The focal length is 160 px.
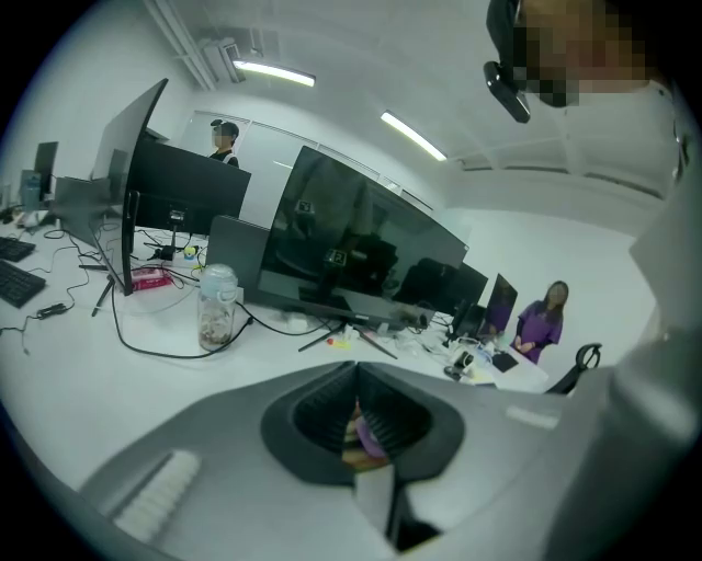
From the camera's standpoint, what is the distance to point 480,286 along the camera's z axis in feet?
3.681

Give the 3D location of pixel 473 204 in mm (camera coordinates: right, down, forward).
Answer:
(2437, -1543, 2800)

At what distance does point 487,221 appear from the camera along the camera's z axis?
97.91 inches

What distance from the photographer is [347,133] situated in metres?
2.381

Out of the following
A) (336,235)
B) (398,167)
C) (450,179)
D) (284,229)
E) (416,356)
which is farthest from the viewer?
(450,179)

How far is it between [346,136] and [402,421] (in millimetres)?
3512

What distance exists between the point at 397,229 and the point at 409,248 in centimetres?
7.1

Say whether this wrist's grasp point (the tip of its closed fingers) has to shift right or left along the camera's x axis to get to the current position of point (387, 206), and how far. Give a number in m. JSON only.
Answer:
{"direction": "right", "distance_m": 0.077}

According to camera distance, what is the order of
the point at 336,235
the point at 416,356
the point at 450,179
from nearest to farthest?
1. the point at 336,235
2. the point at 416,356
3. the point at 450,179

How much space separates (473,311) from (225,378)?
119.8 cm

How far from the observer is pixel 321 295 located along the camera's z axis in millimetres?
433

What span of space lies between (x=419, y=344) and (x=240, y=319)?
0.705 metres

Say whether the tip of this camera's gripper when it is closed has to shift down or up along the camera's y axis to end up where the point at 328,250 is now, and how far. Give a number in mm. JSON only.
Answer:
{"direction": "up", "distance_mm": 124}

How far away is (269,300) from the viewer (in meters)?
0.518

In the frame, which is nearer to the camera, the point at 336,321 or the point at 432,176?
the point at 336,321

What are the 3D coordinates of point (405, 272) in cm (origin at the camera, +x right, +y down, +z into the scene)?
(15.4, -2.1, 49.1)

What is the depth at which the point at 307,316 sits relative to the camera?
0.571m

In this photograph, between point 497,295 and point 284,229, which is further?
point 497,295

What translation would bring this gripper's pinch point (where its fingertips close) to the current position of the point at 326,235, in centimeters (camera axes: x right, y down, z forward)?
(-7.5, -15.8, 26.8)

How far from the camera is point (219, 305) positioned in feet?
0.835

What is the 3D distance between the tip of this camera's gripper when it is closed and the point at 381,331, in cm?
60.0

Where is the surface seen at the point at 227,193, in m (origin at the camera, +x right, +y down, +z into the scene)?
(-0.658, -0.446, 0.674)

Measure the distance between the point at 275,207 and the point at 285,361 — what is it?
2.753m

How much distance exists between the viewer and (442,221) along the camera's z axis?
3.362 m

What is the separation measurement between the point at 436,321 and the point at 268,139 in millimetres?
3439

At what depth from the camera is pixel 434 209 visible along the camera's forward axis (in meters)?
3.331

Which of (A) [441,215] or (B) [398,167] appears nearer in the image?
(B) [398,167]
